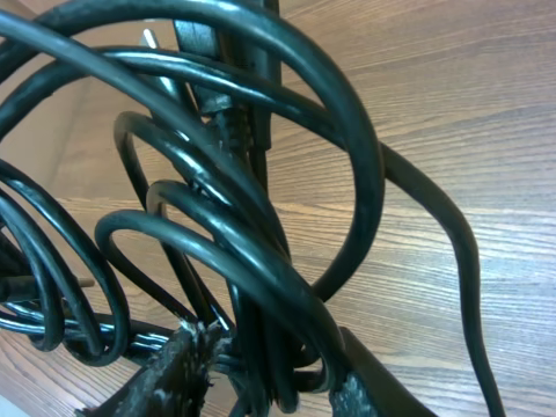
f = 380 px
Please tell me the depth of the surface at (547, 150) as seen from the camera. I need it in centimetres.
39.7 centimetres
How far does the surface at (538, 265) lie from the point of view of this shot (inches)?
14.5 inches
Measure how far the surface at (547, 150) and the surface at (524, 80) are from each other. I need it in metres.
0.093 metres
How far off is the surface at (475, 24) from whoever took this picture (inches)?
19.2 inches
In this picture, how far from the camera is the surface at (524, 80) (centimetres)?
43.3 centimetres
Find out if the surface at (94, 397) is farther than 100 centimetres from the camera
no
